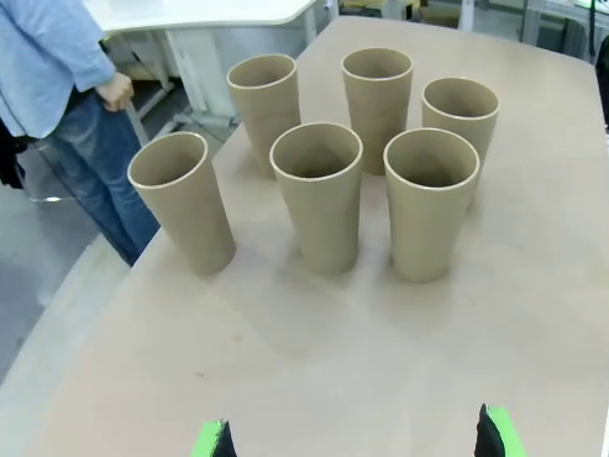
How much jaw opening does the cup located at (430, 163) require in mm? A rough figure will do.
74
